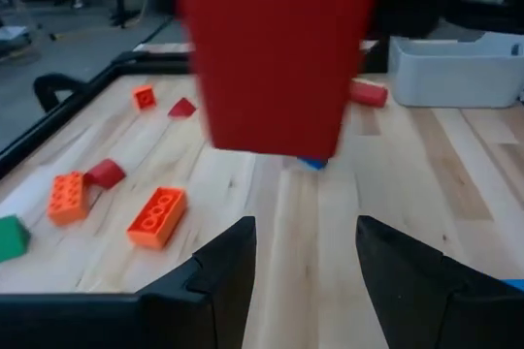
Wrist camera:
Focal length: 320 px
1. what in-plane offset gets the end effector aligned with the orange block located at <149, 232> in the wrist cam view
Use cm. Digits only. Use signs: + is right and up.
[-13.1, -9.5]
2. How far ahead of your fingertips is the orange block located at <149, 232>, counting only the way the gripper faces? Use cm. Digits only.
16.5
